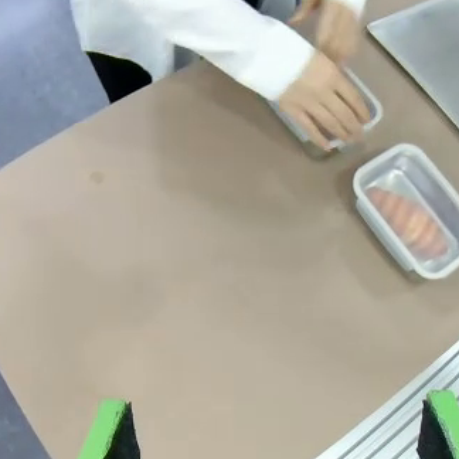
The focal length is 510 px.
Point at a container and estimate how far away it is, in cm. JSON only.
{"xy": [410, 206], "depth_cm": 74.3}
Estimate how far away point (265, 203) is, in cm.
73.4
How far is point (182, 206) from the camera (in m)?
0.712
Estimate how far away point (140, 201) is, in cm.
70.3
